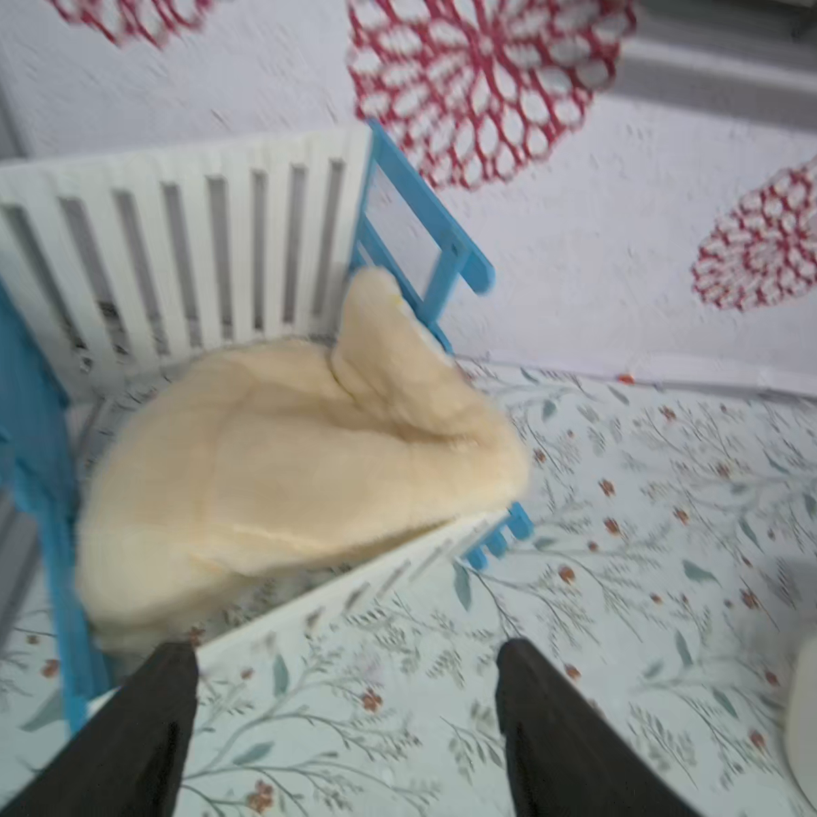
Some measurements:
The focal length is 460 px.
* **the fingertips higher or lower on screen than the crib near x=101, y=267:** Lower.
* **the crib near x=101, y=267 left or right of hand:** Left.
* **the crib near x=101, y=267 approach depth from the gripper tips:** 30 centimetres.
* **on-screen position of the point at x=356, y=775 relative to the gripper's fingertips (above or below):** Below.
